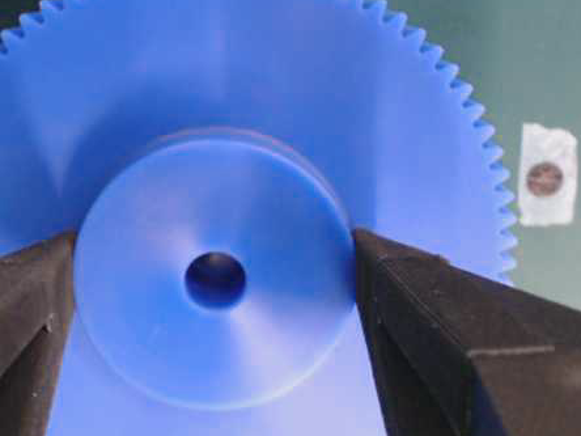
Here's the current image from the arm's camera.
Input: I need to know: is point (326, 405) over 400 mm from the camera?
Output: No.
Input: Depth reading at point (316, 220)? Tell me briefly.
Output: Point (316, 220) sits 154 mm from the camera.
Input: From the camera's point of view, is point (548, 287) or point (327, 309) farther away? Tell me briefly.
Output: For point (327, 309) versus point (548, 287), the deeper object is point (548, 287).
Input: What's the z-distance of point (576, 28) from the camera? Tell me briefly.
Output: Looking through the camera, point (576, 28) is about 263 mm away.
